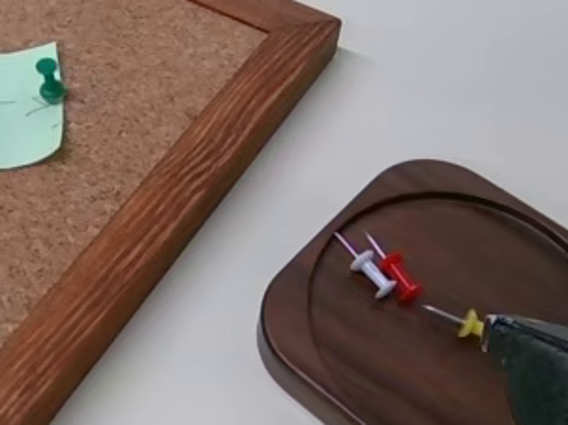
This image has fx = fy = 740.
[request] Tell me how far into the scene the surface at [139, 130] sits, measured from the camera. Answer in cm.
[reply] Its depth is about 22.7 centimetres.
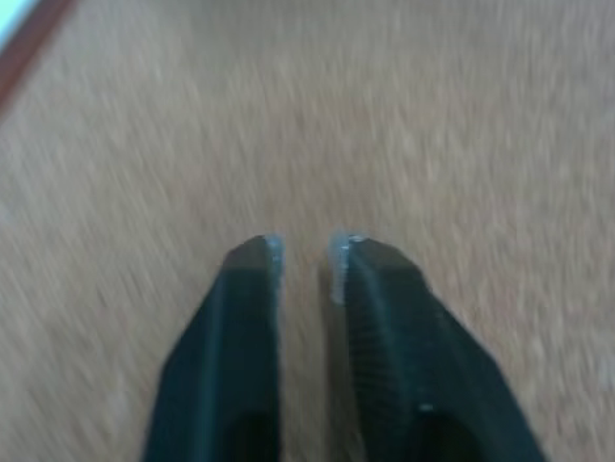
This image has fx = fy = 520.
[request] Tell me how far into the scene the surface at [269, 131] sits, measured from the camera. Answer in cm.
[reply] Its depth is about 13.6 centimetres.
